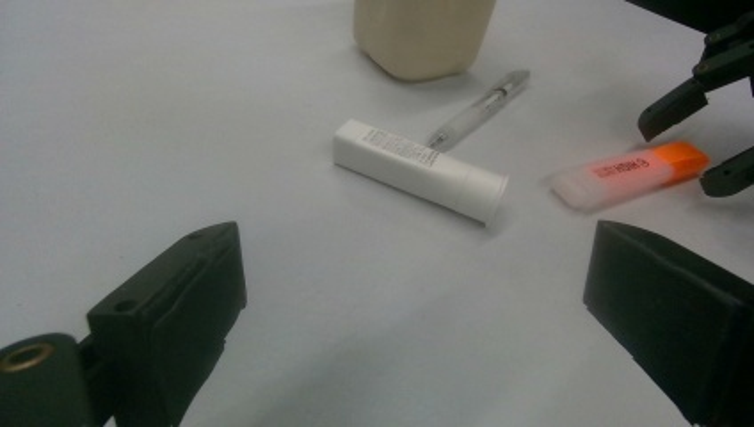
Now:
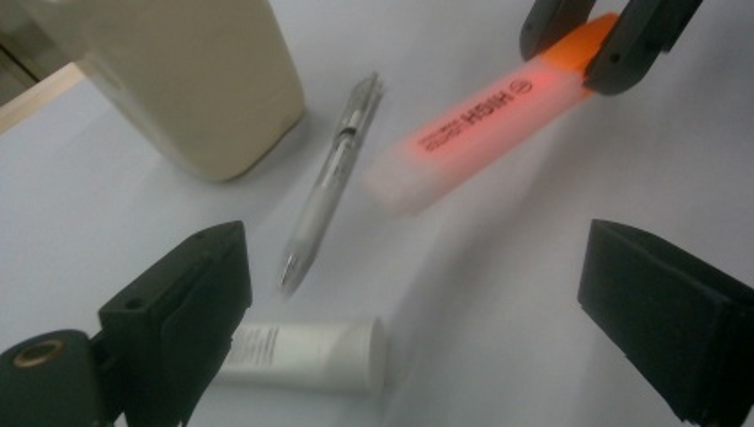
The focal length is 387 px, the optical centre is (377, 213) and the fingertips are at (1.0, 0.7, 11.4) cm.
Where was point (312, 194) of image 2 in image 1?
[466, 110]
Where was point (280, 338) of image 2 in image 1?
[441, 156]
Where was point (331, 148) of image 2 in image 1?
[484, 95]
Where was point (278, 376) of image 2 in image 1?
[430, 176]
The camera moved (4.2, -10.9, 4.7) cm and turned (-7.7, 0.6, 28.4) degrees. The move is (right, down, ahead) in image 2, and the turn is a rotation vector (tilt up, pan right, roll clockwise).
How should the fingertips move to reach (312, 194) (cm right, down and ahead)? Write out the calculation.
Same point in image 1: (466, 110)
Lens distortion: small
Corrected for the turn = (466, 110) rotated by (7.7, -0.6, -28.4) degrees = (391, 23)
Disparity in y = 23 − 194 = -171 px
Pixels from centre = 23 − 213 = -190 px
Depth = (focal length × move down − pixels from centre × move ahead) / disparity = (387 × (-10.9) − (-190) × 4.7) / (-171) = (-4218.3 − (-893)) / (-171) = -3325.3 / (-171) = 19.4 cm
Right of the camera = (x − centre x) × depth / focal length = (312 − 377) × 19.4 / 387 = -3.3 cm
Down from the camera = (y − centre y) × depth / focal length = (194 − 213) × 19.4 / 387 = -1.0 cm
From the fingertips = (right, down, depth) − fingertips = (-3.3, -1.0, 19.4) − (1.0, 0.7, 11.4) = (-4.3, -1.7, 8.0) cm
Between the fingers? no
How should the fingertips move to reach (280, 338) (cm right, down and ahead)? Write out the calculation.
Same point in image 1: (441, 156)
Lens distortion: small
Corrected for the turn = (441, 156) rotated by (7.7, -0.6, -28.4) degrees = (390, 80)
Disparity in y = 80 − 338 = -258 px
Pixels from centre = 80 − 213 = -133 px
Depth = (focal length × move down − pixels from centre × move ahead) / disparity = (387 × (-10.9) − (-133) × 4.7) / (-258) = (-4218.3 − (-625.1)) / (-258) = -3593.2 / (-258) = 13.9 cm
Right of the camera = (x − centre x) × depth / focal length = (280 − 377) × 13.9 / 387 = -3.5 cm
Down from the camera = (y − centre y) × depth / focal length = (338 − 213) × 13.9 / 387 = 4.5 cm
From the fingertips = (right, down, depth) − fingertips = (-3.5, 4.5, 13.9) − (1.0, 0.7, 11.4) = (-4.5, 3.8, 2.5) cm
Between the fingers? no
